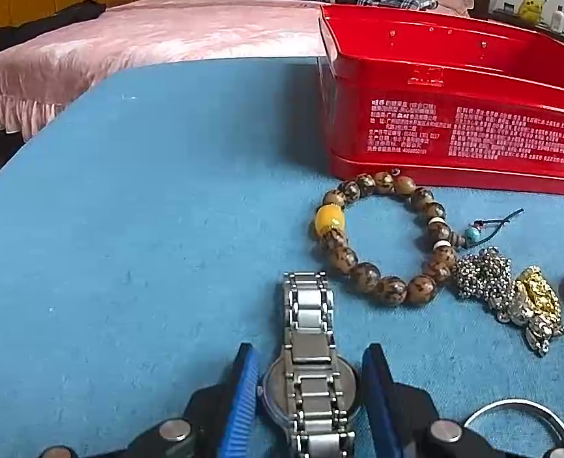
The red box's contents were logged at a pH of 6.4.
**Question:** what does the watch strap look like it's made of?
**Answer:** Silver-coloured metal links

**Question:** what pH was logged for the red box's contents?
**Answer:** pH 6.4

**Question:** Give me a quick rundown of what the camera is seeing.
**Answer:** A blue-covered surface holds a red box with white printed text, a brown beaded bracelet, some silver and gold trinkets, a ring-shaped metal piece and a metal-strapped watch. The gripper's two fingers are on either side of the watch. Behind the surface there's something like a bed with a pink cover.

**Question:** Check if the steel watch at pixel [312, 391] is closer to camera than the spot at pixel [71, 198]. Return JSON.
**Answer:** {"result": true}

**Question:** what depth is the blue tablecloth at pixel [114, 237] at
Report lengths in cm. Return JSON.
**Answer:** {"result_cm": 18.3}

